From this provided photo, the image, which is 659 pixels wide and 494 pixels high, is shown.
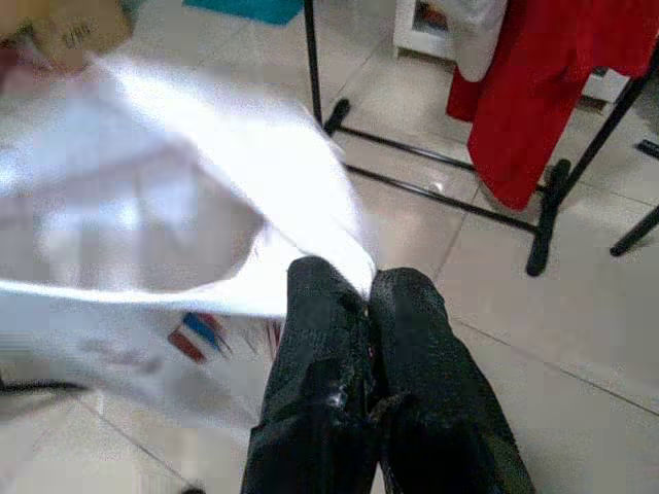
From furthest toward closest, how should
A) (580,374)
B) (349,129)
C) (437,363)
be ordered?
(349,129), (580,374), (437,363)

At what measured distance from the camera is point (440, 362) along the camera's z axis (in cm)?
6.0

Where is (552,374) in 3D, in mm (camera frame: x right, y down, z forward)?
(445, 265, 823)

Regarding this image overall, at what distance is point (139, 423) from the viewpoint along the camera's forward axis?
0.84m

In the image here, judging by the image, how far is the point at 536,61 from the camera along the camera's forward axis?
65.5 cm

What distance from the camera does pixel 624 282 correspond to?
2.958 feet

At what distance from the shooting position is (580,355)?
835 millimetres

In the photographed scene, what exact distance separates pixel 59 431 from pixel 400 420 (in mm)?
1037

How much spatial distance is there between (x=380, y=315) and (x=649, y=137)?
135.6 cm

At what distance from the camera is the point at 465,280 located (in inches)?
36.27

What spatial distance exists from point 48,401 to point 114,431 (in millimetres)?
169

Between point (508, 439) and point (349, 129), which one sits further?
point (349, 129)

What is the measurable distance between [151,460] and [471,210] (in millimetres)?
881

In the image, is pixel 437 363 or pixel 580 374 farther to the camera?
pixel 580 374

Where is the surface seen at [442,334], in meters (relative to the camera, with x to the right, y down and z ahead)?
(0.019, 0.015, 0.068)

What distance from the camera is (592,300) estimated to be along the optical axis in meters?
0.89

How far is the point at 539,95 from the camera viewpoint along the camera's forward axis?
668 mm

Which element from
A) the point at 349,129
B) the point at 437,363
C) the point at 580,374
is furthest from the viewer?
the point at 349,129

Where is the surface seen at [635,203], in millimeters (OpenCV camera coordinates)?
(740, -92, 997)

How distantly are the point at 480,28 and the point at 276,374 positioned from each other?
29.35 inches

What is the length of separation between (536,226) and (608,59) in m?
0.47

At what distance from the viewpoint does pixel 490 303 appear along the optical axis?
893 mm
